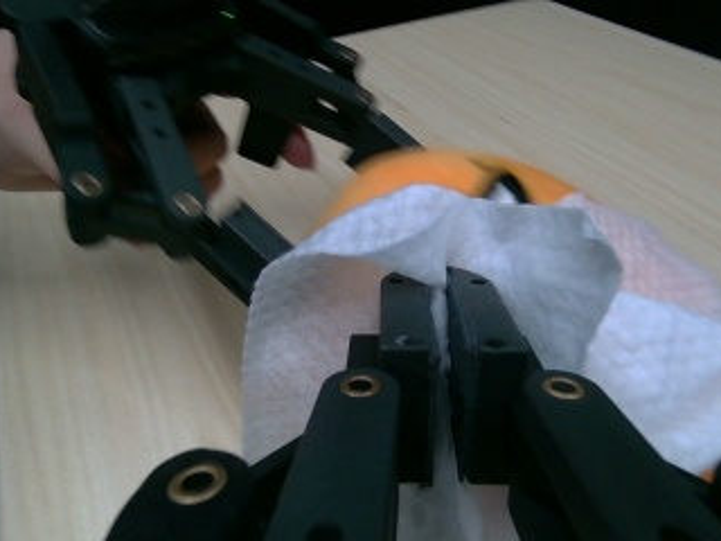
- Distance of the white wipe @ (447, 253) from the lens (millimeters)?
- Estimated at 112 mm.
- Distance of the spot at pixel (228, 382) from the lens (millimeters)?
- Estimated at 211 mm.
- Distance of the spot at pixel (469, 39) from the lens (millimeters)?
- Estimated at 499 mm.
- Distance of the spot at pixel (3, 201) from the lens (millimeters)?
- Estimated at 314 mm.
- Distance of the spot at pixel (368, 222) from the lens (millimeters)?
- Estimated at 110 mm.
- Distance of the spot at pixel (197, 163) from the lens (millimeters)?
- Estimated at 190 mm.
